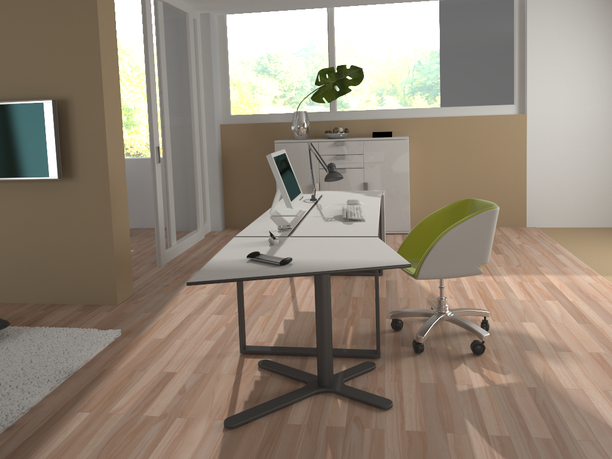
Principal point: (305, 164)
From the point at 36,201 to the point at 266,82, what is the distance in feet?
10.7

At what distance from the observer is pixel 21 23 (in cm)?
384

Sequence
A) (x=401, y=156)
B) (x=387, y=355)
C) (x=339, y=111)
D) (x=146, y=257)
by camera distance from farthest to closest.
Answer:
(x=339, y=111)
(x=401, y=156)
(x=146, y=257)
(x=387, y=355)

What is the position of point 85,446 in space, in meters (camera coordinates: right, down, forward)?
(-0.93, 1.19, 2.22)

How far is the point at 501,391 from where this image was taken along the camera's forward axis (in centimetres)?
254

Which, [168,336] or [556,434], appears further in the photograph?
[168,336]

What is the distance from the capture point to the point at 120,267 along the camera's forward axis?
13.1 ft

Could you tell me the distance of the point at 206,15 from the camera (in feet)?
20.4

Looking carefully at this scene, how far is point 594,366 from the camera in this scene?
2745 millimetres

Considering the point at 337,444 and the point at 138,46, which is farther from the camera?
the point at 138,46

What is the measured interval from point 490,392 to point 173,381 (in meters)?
1.60

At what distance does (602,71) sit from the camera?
5.80m

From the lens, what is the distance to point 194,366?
2.90 m

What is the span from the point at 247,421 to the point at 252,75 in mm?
4766

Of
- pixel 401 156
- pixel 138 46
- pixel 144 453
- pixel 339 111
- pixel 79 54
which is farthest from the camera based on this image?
pixel 138 46

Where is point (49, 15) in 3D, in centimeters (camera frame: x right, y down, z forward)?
(-185, -107, 380)

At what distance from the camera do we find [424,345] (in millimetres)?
3063

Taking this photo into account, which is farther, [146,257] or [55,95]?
[146,257]

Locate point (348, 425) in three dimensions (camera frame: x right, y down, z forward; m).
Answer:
(0.19, 1.14, 2.30)

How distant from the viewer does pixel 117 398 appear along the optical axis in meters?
2.59

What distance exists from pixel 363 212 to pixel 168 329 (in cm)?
150

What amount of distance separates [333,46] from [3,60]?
3.59m

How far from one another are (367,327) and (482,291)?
111 centimetres
